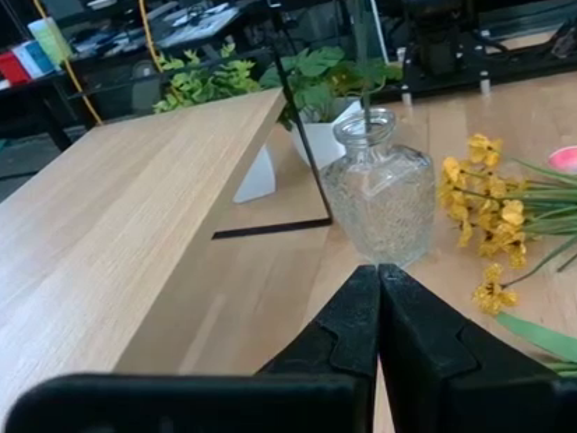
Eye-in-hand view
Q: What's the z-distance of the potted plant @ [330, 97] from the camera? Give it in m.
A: around 0.486 metres
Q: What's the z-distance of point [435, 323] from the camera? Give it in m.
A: around 0.073 metres
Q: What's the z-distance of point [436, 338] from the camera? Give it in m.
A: around 0.068 metres
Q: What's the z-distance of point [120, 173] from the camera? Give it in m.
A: around 0.332 metres
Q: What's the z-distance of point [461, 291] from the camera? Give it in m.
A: around 0.338 metres
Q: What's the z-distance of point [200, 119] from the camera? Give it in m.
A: around 0.376 metres
